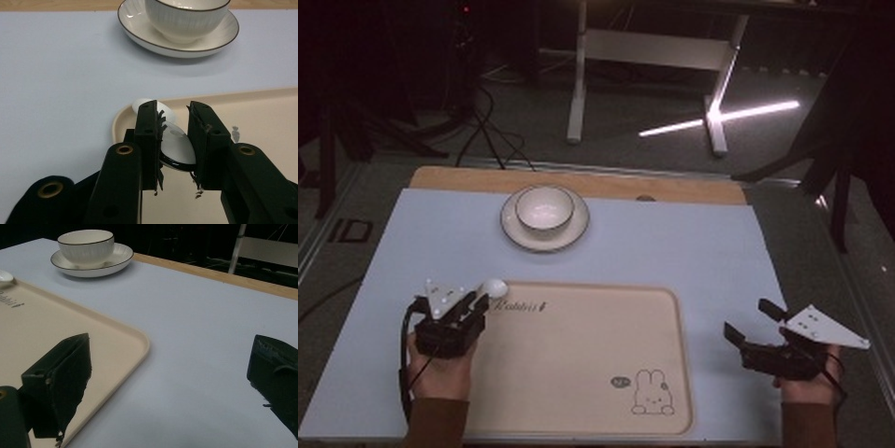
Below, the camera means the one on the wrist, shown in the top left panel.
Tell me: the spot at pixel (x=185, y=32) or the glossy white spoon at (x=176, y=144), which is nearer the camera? The glossy white spoon at (x=176, y=144).
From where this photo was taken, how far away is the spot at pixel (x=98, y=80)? Approximately 9.9 inches.
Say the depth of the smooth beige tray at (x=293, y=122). Approximately 8.9 inches.
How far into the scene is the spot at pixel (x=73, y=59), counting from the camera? Approximately 10.7 inches.
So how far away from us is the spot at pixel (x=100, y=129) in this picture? Approximately 8.1 inches.
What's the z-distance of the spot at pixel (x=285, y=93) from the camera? Approximately 9.6 inches.
